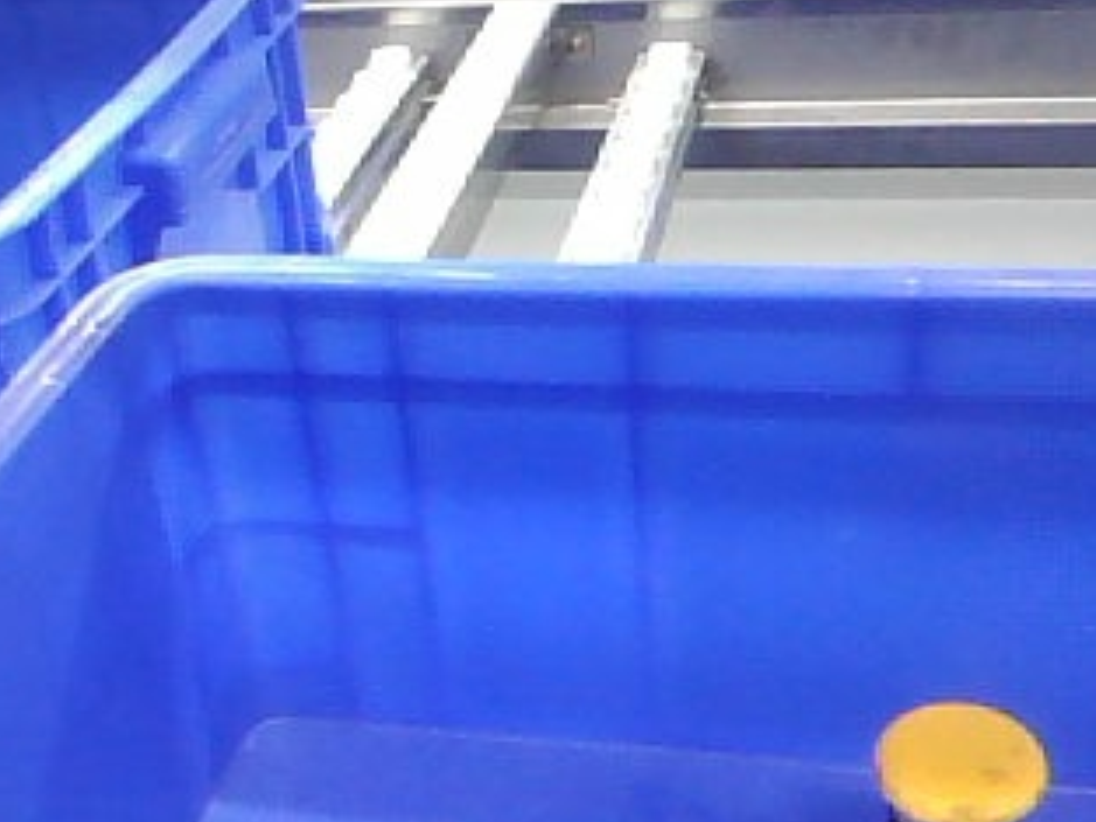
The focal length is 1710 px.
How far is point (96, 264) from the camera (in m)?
0.558
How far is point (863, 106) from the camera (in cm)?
100.7
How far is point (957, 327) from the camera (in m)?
0.408
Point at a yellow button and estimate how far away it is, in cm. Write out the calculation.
Pixel: (957, 764)
Opposite edges: (877, 769), (1048, 769)
Size in the image = 1048 - 877 = 171 px
Physical size ≈ 3.7 cm
Distance = focal length · physical size / size in the image = 1710 · 3.7 / 171 = 37.0 cm
